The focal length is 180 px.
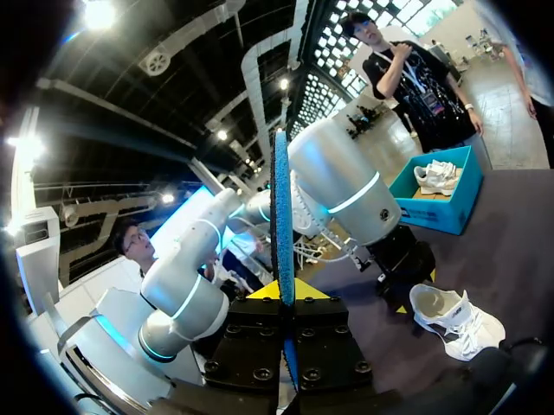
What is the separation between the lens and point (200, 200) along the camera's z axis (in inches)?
69.15

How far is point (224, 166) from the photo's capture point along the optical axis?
6.952 m

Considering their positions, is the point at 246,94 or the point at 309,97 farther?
the point at 309,97

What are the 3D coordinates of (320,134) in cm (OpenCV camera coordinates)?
(4.0, -10.0, 21.6)

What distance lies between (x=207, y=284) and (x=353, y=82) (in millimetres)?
7153

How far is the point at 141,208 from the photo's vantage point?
194.65 inches

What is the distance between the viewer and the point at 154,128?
11.222 ft

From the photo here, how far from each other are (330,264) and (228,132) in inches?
258.80

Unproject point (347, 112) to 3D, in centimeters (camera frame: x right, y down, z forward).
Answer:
(224.6, -385.9, 603.0)

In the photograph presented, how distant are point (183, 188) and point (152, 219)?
1691mm

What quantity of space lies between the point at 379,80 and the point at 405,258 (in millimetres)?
977

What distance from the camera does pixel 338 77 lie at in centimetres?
516.9

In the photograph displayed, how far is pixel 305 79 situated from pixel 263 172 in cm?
438.6

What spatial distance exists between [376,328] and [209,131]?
21.496 ft

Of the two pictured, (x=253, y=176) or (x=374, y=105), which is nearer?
(x=374, y=105)

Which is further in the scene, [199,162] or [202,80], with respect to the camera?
[199,162]

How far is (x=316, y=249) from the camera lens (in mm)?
2981

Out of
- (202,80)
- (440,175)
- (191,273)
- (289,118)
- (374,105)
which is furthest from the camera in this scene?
(289,118)

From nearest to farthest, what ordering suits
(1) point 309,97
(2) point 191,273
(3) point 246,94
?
(2) point 191,273
(3) point 246,94
(1) point 309,97

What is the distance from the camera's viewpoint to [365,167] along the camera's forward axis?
22.5 cm

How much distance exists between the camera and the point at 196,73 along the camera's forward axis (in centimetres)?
296.9

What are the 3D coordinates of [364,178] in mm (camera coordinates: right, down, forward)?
(99, -45, 222)

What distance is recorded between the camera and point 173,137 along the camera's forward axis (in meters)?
4.280
